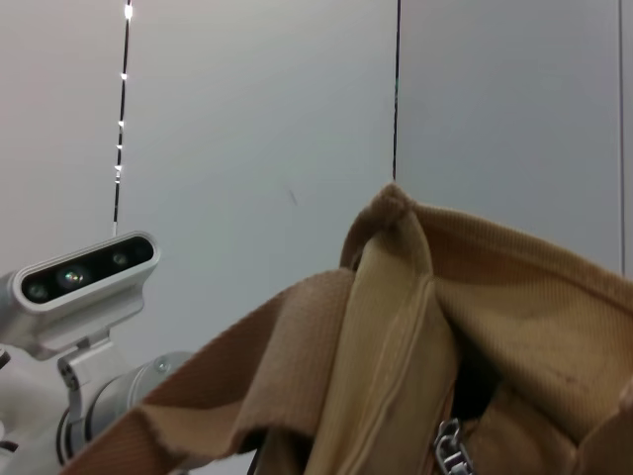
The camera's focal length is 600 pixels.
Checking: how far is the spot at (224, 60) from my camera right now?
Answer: 0.833 m
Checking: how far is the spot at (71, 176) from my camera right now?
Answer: 0.759 m
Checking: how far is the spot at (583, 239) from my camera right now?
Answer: 0.669 m
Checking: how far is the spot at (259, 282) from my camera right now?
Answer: 0.851 m
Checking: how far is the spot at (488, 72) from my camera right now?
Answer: 0.794 m
